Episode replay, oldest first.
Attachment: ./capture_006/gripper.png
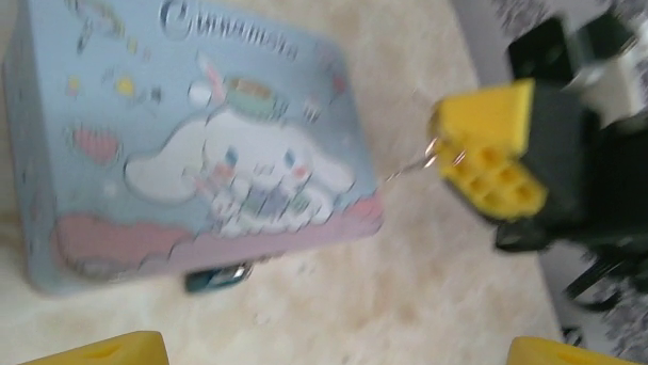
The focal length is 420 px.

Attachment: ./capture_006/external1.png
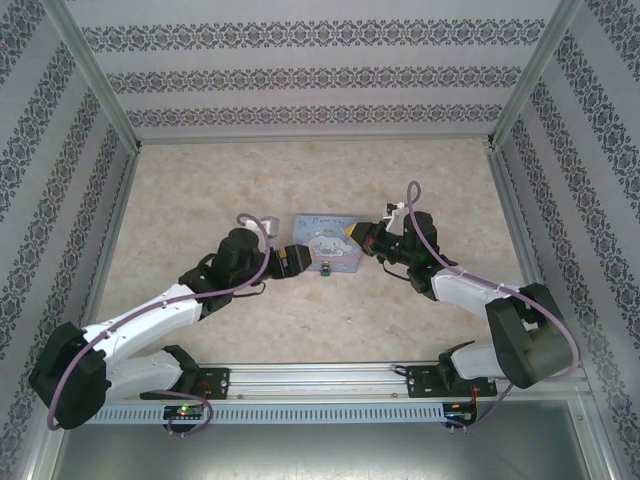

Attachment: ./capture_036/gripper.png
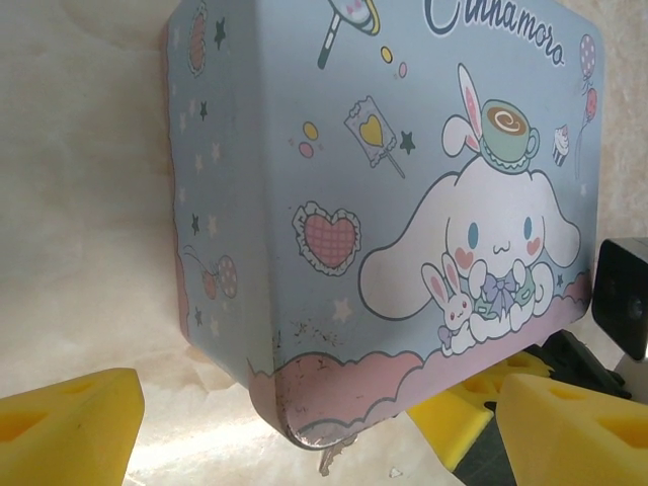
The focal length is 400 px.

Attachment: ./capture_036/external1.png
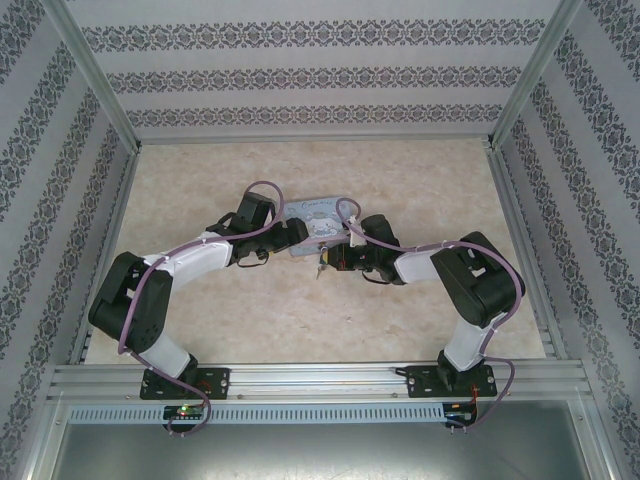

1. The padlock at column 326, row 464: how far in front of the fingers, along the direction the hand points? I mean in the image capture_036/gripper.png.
5.8 cm
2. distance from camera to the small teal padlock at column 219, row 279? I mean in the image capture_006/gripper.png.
22.1 cm
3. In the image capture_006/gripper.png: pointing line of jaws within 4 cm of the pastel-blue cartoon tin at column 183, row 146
No
